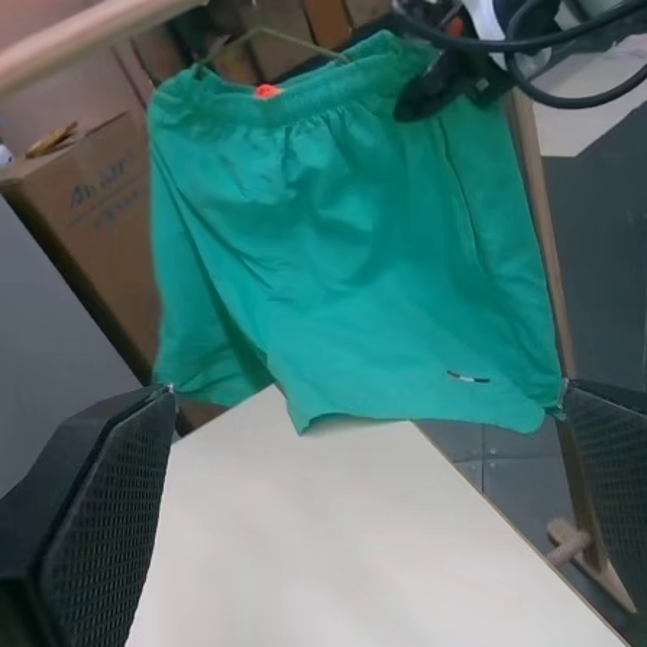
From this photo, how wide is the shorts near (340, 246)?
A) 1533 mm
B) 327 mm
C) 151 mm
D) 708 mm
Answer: B
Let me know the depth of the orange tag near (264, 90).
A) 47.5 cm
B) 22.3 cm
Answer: A
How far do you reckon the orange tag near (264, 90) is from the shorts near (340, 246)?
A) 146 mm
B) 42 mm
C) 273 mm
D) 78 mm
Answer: A
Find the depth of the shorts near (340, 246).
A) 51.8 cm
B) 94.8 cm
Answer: A
